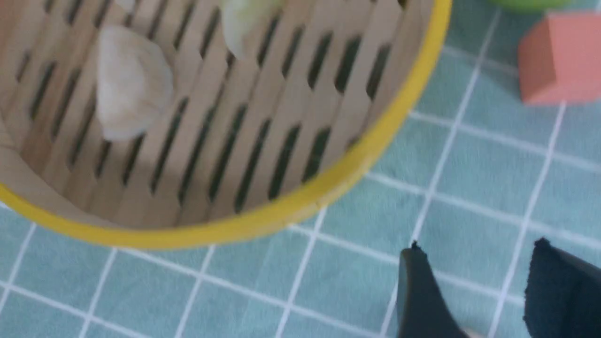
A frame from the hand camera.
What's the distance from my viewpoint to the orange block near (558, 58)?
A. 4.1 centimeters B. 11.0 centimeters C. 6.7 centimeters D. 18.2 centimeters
D
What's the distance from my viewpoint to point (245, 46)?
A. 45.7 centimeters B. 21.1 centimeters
B
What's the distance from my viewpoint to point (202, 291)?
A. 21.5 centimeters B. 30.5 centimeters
A
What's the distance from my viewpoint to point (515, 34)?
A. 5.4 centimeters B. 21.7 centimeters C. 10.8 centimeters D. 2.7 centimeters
B
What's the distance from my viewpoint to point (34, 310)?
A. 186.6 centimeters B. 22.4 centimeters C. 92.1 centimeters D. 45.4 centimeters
B
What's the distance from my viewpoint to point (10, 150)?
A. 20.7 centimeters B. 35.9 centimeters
A
